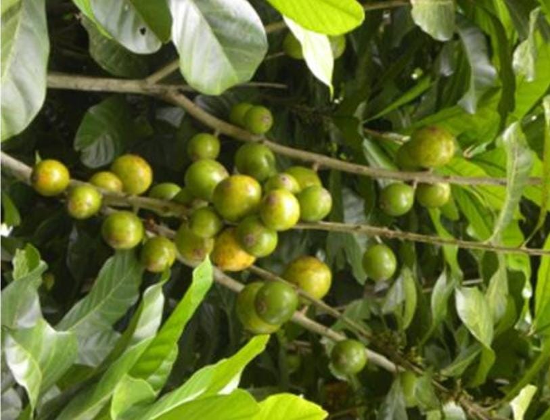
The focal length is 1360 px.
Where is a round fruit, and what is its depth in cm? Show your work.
Position in the image: (250, 310)
Endpoints: (244, 287), (260, 333)
Size in pixels = √((260 − 244)² + (333 − 287)²) = 49 px
Physical size ≈ 2.5 cm
Depth = focal length × physical size ÷ size in pixels = 1360 × 2.5 ÷ 49 = 69.4 cm
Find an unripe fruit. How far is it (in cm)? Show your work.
Position in the image: (237, 197)
Endpoints: (216, 210), (259, 184)
Size in pixels = √((259 − 216)² + (210 − 184)²) = 50 px
Physical size ≈ 2.5 cm
Depth = focal length × physical size ÷ size in pixels = 1360 × 2.5 ÷ 50 = 68.0 cm
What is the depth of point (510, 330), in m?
0.760
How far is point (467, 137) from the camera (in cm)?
76.6
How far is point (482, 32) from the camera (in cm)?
71.2
